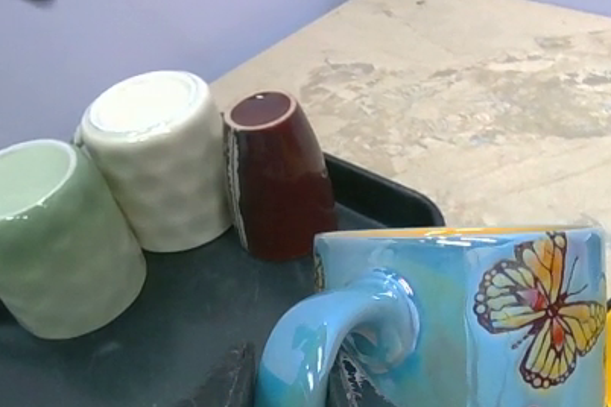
Q: Relative to the photo, should the green mug seen at x=46, y=239 be pushed down or up so it arrives at the small brown cup?
A: up
Q: Which way must the cream mug seen at x=160, y=155 move to be centred horizontally in the photo, right or left?
A: right
Q: The gripper's maximum opening is 1.5 inches. Is the small brown cup narrow enough to go between the fingers? Reply YES or NO.
A: NO
